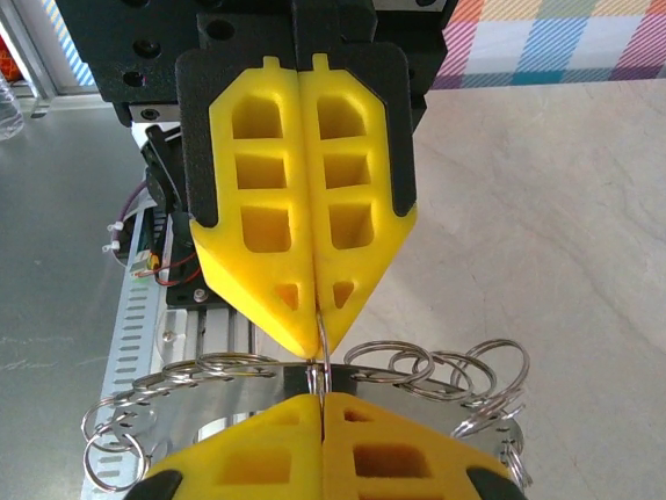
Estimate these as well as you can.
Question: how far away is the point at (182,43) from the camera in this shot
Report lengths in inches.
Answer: The point at (182,43) sits about 4.4 inches away.

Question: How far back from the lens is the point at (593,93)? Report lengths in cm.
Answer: Looks like 70.8 centimeters.

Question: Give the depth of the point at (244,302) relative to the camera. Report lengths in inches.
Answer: I'd say 4.0 inches.

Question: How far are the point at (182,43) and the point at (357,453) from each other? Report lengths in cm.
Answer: Just about 10.1 centimeters.

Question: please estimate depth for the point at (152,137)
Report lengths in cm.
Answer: That's 36.8 centimeters.

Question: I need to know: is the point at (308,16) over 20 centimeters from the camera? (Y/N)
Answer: N

